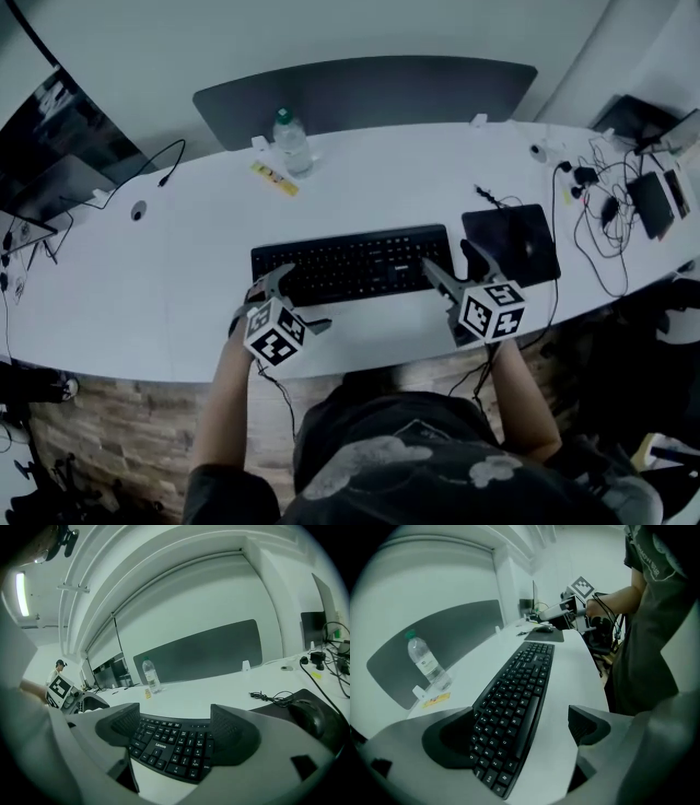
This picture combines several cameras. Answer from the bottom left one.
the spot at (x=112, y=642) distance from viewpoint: 108.8 cm.
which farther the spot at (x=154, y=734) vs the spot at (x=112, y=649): The spot at (x=112, y=649).
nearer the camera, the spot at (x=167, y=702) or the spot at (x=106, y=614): The spot at (x=167, y=702).
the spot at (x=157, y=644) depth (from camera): 80.6 cm.
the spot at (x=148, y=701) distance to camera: 38.1 cm.
